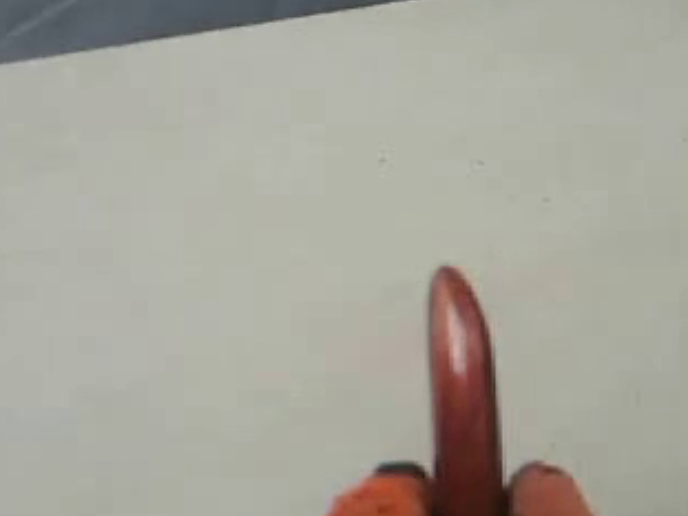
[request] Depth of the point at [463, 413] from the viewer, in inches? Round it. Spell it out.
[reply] Four inches
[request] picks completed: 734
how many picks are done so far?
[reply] 734 picks are done.
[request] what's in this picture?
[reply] A shiny reddish-brown object with a rounded tip is held between two orange gripper fingers over a pale flat surface.
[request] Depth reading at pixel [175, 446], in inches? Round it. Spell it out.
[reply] Twelve inches
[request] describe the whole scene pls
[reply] Two orange fingertips at the bottom edge sit on either side of a long, glossy reddish-brown object that points up the frame. Below it is a mostly bare, pale grey-beige surface with a few small dark specks. A darker grey area shows past the surface's edge at the top left.
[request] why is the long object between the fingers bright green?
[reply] It isn't green, it's reddish-brown.
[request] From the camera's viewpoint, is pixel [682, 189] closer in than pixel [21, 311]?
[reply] No
